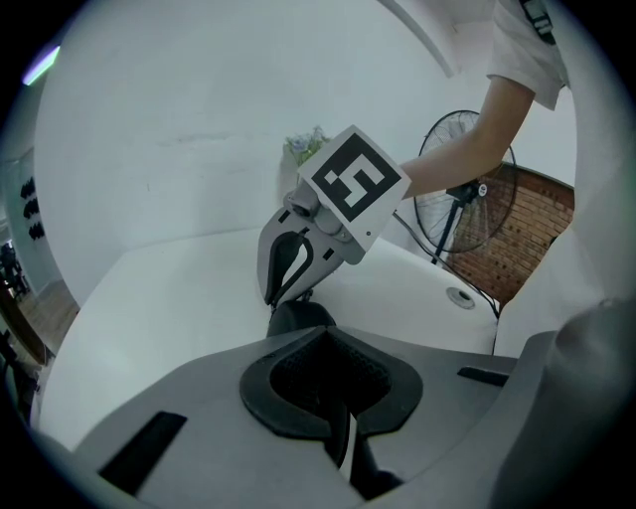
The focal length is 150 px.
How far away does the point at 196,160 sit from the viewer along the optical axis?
30.0cm

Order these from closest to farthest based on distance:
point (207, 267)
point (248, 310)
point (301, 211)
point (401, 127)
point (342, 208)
point (342, 208) → point (301, 211) → point (248, 310) → point (207, 267) → point (401, 127)

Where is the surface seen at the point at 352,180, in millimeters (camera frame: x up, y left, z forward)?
(56, -24, 108)

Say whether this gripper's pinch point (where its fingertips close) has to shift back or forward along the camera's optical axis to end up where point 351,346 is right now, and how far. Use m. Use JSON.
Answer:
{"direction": "back", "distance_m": 0.029}

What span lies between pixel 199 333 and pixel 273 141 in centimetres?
50.4

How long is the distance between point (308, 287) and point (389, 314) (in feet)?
0.46

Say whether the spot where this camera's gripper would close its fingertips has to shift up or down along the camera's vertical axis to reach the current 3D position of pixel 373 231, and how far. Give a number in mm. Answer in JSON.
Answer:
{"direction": "up", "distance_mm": 70}

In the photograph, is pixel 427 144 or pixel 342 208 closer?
pixel 342 208

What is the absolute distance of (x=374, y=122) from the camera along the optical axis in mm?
510

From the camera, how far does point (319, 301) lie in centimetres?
22.8

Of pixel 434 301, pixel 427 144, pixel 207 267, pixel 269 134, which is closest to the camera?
pixel 434 301

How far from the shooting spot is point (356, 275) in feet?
0.97

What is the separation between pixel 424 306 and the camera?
224mm

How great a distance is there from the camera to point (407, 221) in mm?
883

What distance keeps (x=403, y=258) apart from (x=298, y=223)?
1.077 ft

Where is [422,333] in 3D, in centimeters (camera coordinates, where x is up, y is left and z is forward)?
(-11.7, -14.6, 17.7)

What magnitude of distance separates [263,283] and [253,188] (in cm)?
37.3

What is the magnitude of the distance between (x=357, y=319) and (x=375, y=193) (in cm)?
17.1

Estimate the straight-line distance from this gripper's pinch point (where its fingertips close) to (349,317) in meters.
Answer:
0.11

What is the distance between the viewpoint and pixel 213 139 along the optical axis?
0.979 feet

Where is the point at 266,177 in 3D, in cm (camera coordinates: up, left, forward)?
(23.7, 17.1, 42.5)

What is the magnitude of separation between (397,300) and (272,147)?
51.7 centimetres

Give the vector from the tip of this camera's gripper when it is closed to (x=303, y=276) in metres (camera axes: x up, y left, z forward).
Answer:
(0.027, 0.027, 0.051)

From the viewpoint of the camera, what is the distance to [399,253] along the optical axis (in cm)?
40.5

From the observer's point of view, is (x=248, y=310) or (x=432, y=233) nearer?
(x=248, y=310)

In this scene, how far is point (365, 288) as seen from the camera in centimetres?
26.2

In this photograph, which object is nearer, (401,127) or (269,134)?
(269,134)
